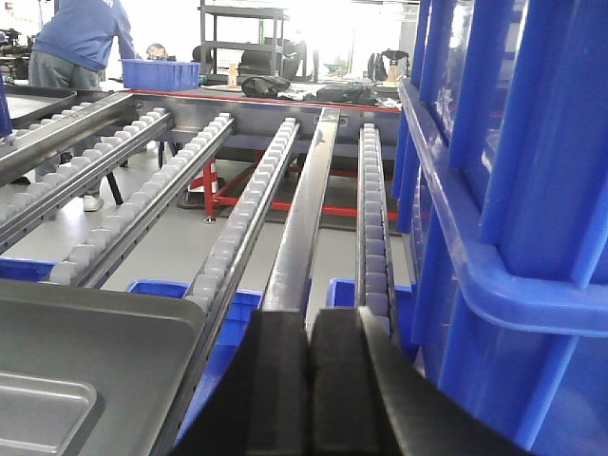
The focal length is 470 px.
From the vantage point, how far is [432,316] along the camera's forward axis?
14.47 inches

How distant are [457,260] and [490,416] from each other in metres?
0.086

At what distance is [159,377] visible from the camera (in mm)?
352

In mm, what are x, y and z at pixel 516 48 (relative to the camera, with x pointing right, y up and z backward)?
(105, 81, -233)

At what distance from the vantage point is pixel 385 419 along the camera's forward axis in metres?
0.074

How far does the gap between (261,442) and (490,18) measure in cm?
26.8

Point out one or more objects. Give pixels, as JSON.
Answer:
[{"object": "person", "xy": [81, 39]}]

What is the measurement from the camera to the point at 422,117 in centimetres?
44.8

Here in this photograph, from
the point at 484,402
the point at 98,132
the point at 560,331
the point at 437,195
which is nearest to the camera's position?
the point at 560,331

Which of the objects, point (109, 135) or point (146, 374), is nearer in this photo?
point (146, 374)

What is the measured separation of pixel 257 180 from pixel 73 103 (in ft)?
1.968

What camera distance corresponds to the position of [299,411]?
0.076m

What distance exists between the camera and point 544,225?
7.93 inches

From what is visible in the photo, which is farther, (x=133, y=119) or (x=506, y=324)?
(x=133, y=119)

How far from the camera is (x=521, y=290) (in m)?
0.199

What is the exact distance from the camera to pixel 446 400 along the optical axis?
0.077 meters

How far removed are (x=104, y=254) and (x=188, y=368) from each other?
0.235 metres

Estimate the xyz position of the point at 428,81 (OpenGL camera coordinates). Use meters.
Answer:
(0.131, 0.137, -0.492)
